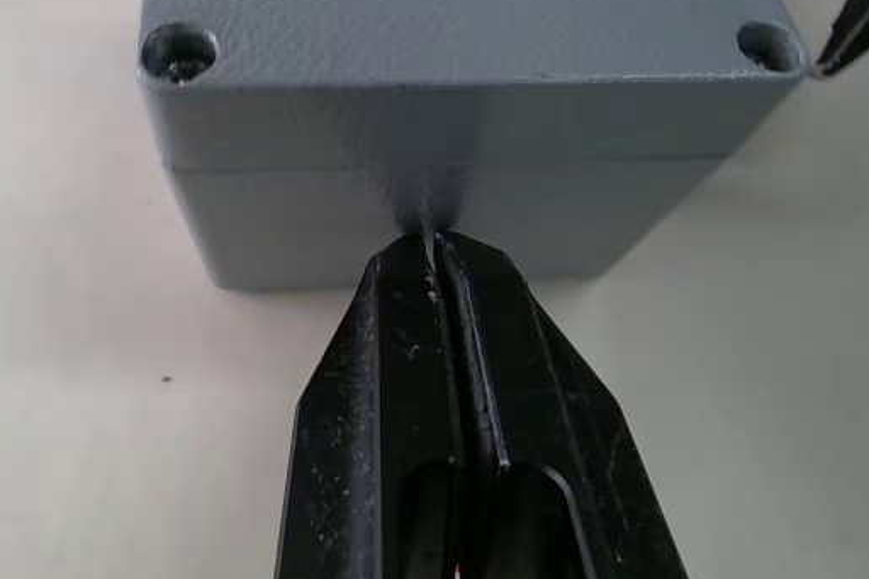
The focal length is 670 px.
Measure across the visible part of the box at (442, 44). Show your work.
Real span ~ 7.4 cm
Edges: (140, 44), (801, 44)
Span in the image = 801 - 140 = 661 px
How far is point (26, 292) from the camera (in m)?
0.116
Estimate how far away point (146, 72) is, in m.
0.066
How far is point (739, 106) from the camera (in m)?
0.078
